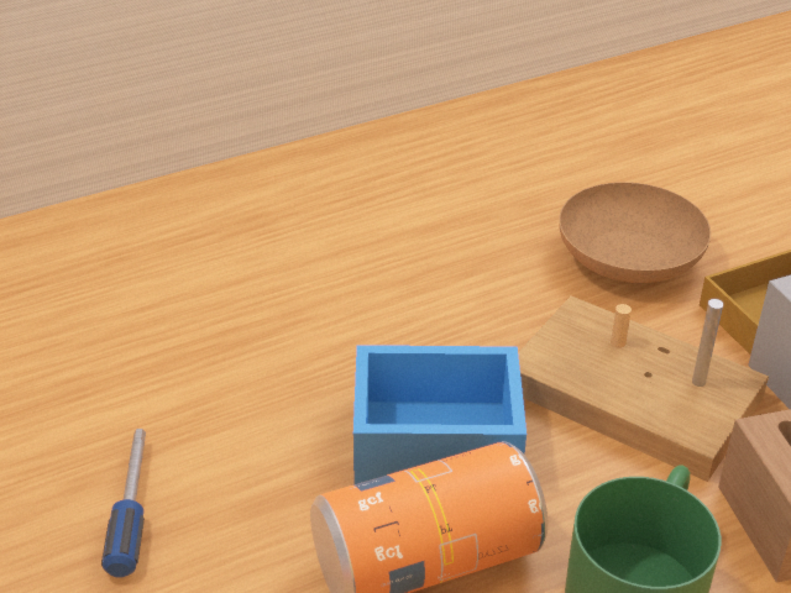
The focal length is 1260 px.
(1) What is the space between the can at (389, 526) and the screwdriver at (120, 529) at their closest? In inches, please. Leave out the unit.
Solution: 4.0
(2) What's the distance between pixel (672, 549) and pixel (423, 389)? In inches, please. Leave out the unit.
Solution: 7.7
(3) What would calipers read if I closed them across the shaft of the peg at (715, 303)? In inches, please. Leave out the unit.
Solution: 0.4
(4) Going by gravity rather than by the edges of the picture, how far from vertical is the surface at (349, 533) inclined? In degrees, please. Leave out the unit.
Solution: 66
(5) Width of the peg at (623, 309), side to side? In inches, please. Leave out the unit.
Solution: 0.4
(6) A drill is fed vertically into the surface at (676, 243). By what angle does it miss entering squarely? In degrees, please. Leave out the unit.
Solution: 32
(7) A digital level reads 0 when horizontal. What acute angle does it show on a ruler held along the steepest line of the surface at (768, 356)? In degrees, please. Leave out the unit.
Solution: 90
